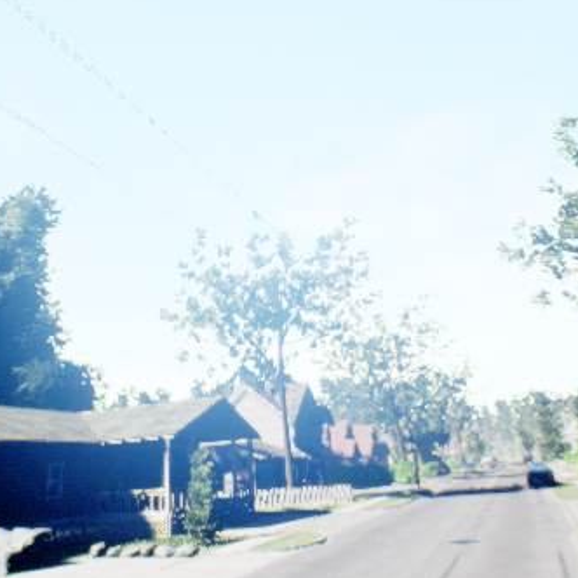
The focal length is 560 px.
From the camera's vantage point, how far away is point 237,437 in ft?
121

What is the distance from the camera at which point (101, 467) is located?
31593mm

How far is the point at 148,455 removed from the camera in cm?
3589

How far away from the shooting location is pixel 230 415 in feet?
119

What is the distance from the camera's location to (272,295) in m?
44.7

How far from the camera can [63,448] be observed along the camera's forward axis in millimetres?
29004

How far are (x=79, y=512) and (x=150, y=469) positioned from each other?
665cm

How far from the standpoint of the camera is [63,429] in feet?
98.6

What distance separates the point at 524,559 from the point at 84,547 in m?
17.5

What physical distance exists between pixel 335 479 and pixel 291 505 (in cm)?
2984

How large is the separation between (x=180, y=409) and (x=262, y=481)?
2103cm

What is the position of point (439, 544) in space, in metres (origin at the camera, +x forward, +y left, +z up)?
(20.32, -4.90, -8.30)

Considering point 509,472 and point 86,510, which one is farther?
point 509,472

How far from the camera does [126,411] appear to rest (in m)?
35.3

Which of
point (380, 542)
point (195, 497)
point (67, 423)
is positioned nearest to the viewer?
point (380, 542)

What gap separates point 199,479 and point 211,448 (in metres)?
28.5

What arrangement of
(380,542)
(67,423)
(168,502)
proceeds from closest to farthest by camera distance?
(380,542), (168,502), (67,423)

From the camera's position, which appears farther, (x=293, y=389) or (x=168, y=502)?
(x=293, y=389)

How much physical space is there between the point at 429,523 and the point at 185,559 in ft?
37.8

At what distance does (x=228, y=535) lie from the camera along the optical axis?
88.9 feet

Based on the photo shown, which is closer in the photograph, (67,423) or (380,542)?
(380,542)

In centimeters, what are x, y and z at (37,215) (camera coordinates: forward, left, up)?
(4648, 2188, 648)

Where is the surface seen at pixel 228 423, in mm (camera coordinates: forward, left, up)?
(35809, 3888, -8092)
